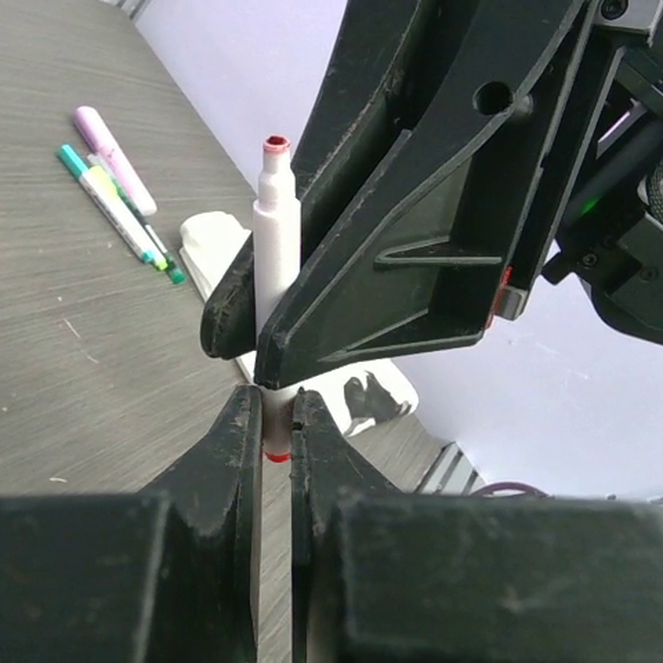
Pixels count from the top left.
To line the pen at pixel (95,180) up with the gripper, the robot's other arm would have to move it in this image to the right.
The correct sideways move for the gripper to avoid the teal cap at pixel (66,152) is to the right.
